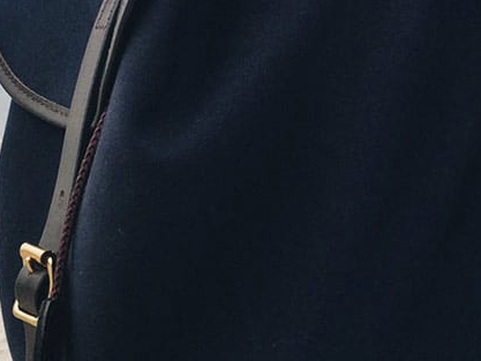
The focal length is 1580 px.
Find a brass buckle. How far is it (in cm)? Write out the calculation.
Pixel: (32, 267)
Opposite edges: (28, 324), (39, 248)
Size in the image = √((39 − 28)² + (324 − 248)²) = 77 px
Real size ≈ 3.8 cm
Depth = focal length × real size ÷ size in the image = 1580 × 3.8 ÷ 77 = 78.0 cm
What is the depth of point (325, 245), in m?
0.729
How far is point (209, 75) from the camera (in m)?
0.741
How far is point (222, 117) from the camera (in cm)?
72.9
